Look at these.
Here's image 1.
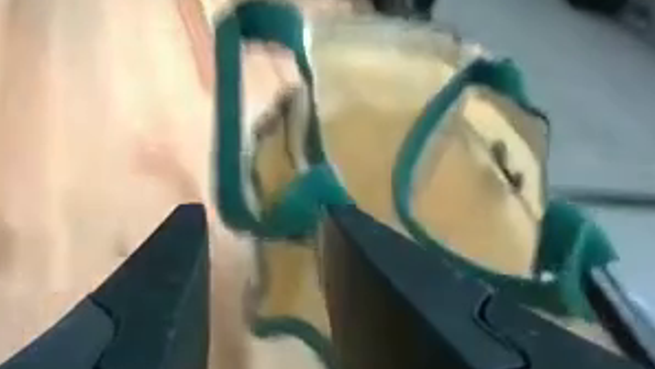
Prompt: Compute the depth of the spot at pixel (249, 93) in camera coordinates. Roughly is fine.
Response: 52 centimeters

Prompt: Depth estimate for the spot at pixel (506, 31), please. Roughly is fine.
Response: 297 centimeters

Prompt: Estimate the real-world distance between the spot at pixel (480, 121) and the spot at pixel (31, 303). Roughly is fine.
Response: 23 centimeters

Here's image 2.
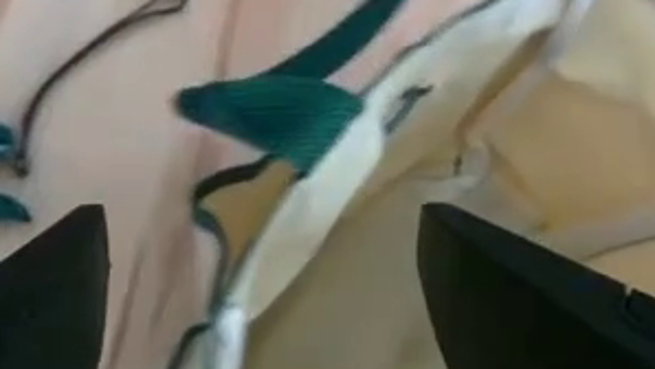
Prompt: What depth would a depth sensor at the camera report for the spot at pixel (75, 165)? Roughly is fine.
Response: 29 centimeters

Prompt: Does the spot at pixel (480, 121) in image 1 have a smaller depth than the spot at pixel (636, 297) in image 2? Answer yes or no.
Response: no

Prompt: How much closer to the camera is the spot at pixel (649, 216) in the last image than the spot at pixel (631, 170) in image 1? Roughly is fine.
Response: 216 centimeters

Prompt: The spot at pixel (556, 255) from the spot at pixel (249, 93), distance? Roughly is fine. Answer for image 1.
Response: 34 centimeters

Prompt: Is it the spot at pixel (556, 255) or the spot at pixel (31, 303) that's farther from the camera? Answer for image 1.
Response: the spot at pixel (31, 303)

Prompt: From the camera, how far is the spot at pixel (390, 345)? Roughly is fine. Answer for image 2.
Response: 31 centimeters

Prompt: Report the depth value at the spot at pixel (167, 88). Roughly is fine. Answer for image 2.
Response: 31 centimeters

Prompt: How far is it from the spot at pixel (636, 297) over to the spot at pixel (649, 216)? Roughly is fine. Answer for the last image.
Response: 20 centimeters

